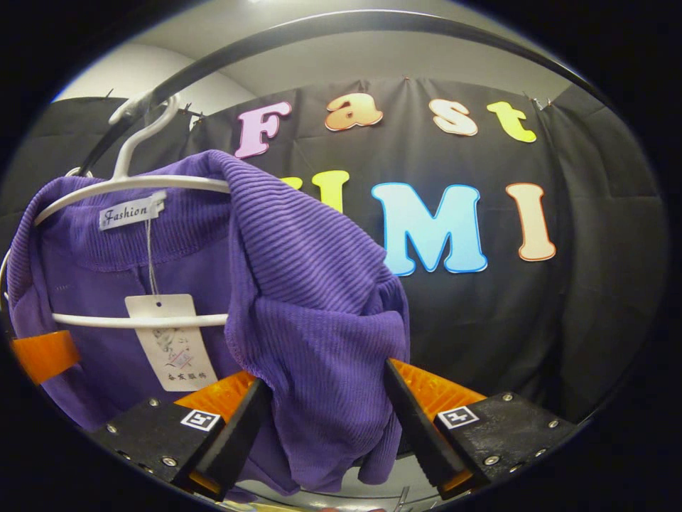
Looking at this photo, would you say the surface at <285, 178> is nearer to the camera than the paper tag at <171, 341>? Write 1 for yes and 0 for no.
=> 0
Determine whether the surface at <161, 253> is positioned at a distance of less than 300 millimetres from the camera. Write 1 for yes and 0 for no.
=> 1
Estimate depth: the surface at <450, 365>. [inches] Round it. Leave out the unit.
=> 25
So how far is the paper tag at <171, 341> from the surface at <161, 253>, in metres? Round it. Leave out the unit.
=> 0.07
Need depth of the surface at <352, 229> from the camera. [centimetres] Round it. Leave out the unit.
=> 16
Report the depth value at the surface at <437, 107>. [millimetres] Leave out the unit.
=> 704
